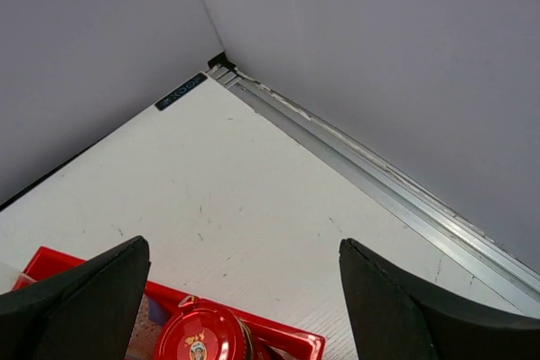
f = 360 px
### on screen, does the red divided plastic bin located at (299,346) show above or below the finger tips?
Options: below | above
below

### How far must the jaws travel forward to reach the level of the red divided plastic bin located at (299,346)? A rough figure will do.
12 mm.

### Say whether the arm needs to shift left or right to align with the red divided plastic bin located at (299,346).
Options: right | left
right

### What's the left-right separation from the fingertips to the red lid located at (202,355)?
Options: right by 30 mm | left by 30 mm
left by 30 mm

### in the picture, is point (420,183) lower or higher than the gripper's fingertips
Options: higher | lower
higher

